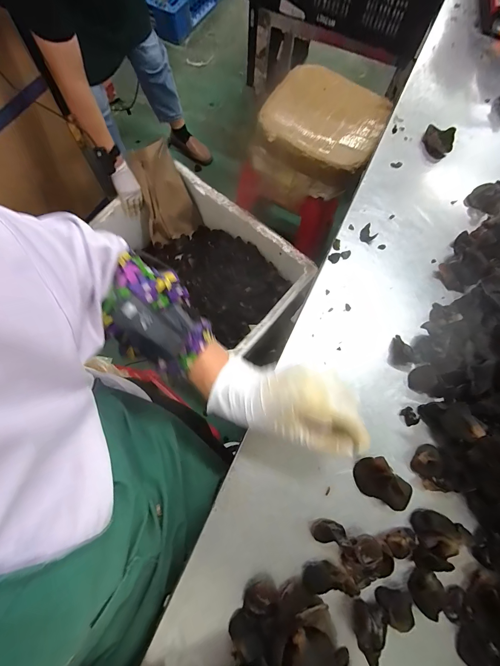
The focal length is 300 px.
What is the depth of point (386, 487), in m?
0.335
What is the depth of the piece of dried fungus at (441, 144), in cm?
51.7
